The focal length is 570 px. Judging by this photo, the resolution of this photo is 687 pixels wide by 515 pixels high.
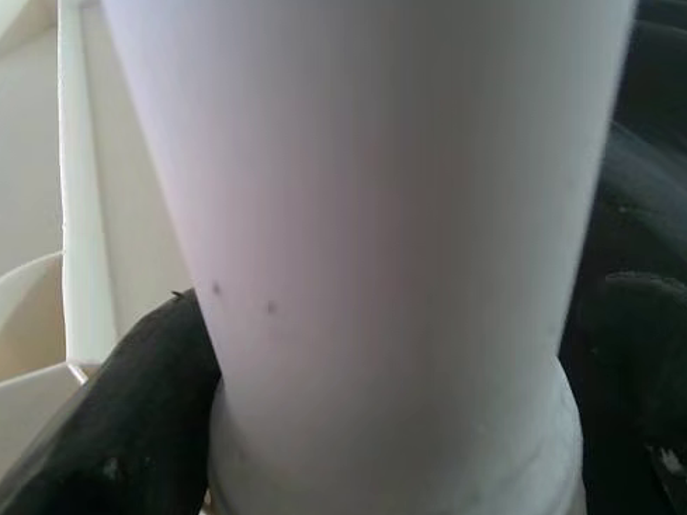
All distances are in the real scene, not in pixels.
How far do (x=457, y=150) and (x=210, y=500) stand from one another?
5.4cm

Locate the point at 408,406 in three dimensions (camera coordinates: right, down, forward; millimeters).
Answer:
(6, 14, 55)

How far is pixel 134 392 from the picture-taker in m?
0.064

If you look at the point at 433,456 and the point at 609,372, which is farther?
the point at 609,372

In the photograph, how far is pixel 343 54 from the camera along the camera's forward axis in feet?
0.157

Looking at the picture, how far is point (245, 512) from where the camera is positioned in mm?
69

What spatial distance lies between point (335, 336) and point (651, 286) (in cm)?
5.1

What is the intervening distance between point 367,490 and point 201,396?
2.2 cm

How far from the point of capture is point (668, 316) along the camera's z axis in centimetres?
7.3

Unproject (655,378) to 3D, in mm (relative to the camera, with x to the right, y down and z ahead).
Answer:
(40, 16, 71)

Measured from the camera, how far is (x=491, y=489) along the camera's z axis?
60 mm

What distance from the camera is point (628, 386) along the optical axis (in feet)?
0.247

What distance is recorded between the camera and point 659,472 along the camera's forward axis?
71 millimetres

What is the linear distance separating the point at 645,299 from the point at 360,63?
0.055 metres

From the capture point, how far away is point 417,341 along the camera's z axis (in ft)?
0.174

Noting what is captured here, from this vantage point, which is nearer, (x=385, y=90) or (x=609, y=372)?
(x=385, y=90)

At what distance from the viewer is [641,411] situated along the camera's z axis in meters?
0.071

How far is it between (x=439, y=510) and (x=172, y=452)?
2.9 centimetres

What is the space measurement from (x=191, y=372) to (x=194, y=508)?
0.055 feet

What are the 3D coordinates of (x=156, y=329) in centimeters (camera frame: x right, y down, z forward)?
(-2.4, 0.9, 7.4)
